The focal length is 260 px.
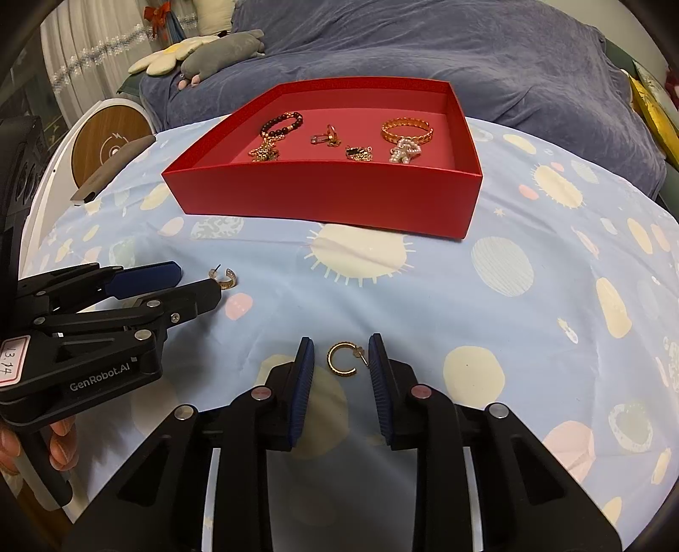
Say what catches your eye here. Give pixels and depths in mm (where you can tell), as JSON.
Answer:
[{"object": "red open box", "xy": [322, 195], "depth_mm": 157}, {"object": "dark blue blanket", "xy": [425, 51]}, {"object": "chunky gold earring", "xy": [225, 278], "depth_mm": 161}, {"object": "thin gold hoop earring", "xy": [341, 361]}]

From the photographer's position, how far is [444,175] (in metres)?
0.12

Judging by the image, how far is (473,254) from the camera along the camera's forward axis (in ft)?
0.50

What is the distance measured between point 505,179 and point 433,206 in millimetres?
119

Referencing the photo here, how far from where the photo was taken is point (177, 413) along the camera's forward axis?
0.06 metres

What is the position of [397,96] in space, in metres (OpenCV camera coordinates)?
(0.074, -0.234, 0.276)

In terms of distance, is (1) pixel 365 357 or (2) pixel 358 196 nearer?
(1) pixel 365 357

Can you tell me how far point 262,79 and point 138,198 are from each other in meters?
0.71

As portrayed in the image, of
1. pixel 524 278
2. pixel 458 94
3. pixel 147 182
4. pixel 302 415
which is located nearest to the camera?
pixel 302 415

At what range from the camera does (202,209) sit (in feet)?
0.65

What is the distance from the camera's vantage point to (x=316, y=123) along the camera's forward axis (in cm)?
28.8

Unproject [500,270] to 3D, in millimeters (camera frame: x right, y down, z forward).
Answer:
(101, -4, 143)

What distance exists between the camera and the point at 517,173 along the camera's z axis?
0.653ft

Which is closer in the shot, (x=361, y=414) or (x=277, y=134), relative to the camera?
(x=361, y=414)

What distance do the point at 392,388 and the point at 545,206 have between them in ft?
0.68

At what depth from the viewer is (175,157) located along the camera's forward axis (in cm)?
30.0

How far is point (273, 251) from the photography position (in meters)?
0.17

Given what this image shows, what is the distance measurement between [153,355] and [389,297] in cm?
11.6
